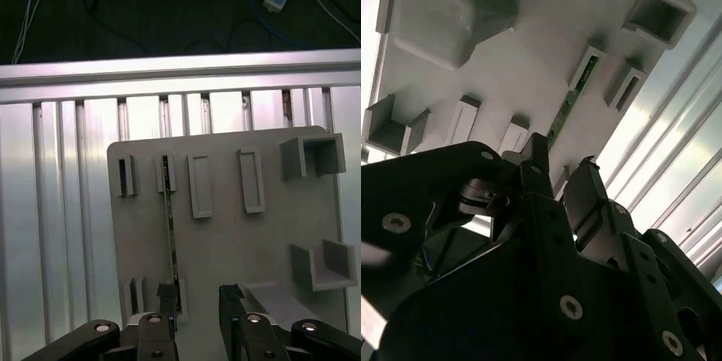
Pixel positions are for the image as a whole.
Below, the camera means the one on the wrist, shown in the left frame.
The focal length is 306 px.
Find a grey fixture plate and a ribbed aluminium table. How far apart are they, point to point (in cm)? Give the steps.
Grey fixture plate: at (226, 246), depth ≈ 28.0 cm
Ribbed aluminium table: at (26, 222), depth ≈ 28.1 cm
Offset in the image plane ≈ 18.7 cm
Depth offset = 28.1 − 28.0 = 0.1 cm
Straight-line distance = √(offset in the image plane² + depth offset²) = √(18.7² + 0.1²) = 18.7 cm
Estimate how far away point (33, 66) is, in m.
0.285
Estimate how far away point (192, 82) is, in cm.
29.2
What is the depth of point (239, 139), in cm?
28.3
